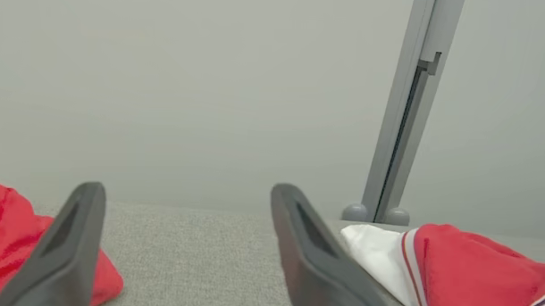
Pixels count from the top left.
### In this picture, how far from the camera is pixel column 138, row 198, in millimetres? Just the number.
738

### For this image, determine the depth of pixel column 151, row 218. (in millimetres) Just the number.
418

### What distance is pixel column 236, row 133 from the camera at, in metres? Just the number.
0.713

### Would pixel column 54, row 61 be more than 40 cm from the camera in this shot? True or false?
True.

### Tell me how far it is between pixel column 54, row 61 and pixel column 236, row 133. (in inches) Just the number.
12.1

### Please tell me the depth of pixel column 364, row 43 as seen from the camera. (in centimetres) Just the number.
67.8

